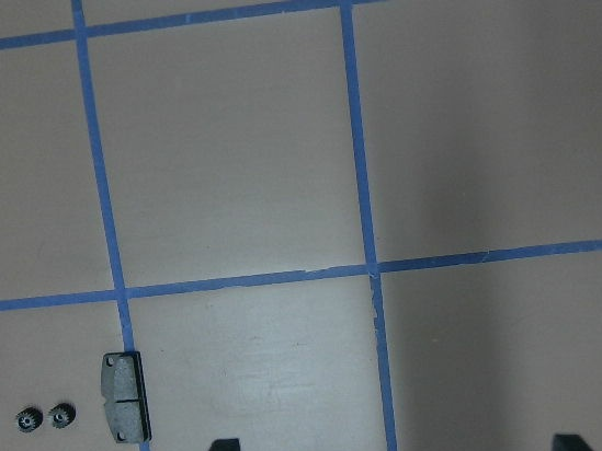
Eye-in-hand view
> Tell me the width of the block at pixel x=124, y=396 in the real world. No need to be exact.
42 mm.
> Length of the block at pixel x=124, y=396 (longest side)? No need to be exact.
89 mm.
